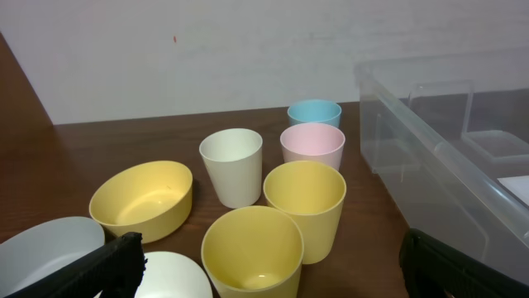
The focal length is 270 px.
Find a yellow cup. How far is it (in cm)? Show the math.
Position in the image: (303, 187)
Endpoints: (288, 162), (333, 238)
Size in pixels = √((333 - 288)² + (238 - 162)²) = 88 px
Actual size ≈ 8.6 cm
Distance from the camera = focal length · actual size / size in pixels = 270 · 8.6 / 88 = 26.4 cm
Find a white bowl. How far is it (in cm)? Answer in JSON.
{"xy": [59, 240], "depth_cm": 29.6}
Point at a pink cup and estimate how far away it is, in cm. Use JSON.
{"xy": [312, 141], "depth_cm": 35.5}
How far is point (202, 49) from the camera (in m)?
0.549
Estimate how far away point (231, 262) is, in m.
0.239
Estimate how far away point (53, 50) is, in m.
0.555
